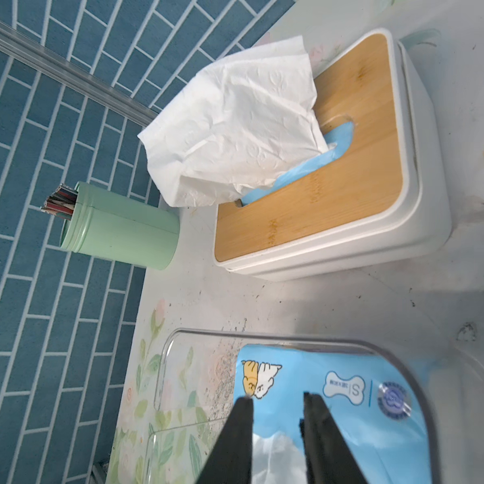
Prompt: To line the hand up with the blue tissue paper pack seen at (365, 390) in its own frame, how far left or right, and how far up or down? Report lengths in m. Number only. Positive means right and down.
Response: [0.044, 0.024]

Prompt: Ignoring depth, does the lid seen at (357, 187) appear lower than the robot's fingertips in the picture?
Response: no

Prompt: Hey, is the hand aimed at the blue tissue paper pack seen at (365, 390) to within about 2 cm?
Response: no

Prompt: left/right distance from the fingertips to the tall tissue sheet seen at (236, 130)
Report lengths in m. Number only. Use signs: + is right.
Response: -0.023

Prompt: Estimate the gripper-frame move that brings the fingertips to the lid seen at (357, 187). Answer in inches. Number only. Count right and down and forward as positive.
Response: [1.9, -1.9, 3.6]

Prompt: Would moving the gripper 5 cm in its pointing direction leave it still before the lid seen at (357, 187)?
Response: yes

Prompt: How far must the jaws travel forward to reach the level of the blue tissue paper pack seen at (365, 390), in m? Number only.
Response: 0.025

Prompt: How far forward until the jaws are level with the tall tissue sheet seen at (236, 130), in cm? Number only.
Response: 12.1

